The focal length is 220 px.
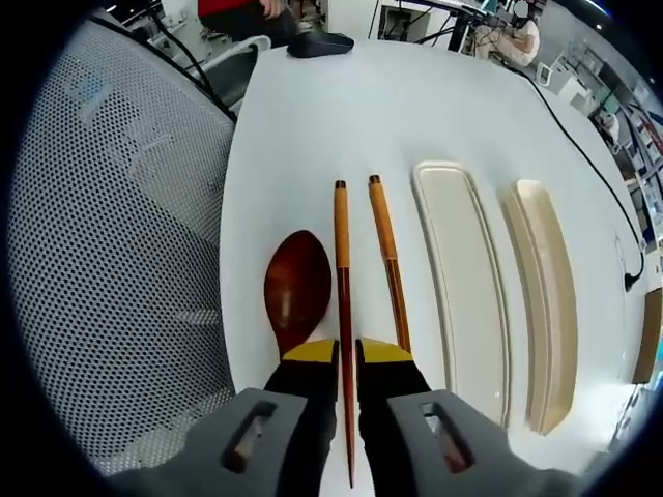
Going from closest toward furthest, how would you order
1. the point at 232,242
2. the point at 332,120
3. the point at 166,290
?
1. the point at 166,290
2. the point at 232,242
3. the point at 332,120

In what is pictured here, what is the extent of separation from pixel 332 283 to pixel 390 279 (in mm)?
36

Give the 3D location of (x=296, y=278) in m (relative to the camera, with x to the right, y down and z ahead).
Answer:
(-0.026, 0.021, 0.122)

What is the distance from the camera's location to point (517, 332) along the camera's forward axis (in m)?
0.119

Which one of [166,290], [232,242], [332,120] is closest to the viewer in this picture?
[166,290]

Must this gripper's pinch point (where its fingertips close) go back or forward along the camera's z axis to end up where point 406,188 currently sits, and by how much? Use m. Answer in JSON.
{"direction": "forward", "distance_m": 0.029}

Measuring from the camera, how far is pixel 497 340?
119 millimetres

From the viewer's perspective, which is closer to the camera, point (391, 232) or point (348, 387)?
point (348, 387)

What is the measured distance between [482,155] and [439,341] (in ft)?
0.572

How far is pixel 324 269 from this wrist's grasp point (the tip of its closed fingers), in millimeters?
45

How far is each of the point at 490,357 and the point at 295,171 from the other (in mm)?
204

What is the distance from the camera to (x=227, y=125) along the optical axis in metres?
0.179

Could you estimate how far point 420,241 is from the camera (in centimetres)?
14.3

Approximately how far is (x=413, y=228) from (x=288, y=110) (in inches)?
6.57

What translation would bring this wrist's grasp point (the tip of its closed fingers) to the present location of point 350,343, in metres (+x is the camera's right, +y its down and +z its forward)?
(-0.007, 0.005, -0.008)

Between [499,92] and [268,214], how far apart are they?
1.304 feet

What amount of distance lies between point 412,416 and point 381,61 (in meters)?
0.361

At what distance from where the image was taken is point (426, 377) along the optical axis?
4.48 inches

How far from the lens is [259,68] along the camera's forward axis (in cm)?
22.9

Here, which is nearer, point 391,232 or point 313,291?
point 313,291

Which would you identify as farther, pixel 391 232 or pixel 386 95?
pixel 386 95

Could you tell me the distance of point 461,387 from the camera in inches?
4.29

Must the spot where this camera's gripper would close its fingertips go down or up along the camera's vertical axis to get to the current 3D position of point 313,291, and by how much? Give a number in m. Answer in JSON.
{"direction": "up", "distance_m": 0.027}

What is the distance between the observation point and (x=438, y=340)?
4.79 inches

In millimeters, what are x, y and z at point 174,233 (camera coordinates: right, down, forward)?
(-119, -6, 121)

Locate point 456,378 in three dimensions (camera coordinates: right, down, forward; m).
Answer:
(0.076, 0.092, 0.112)

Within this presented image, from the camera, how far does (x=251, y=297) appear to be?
5.14 inches
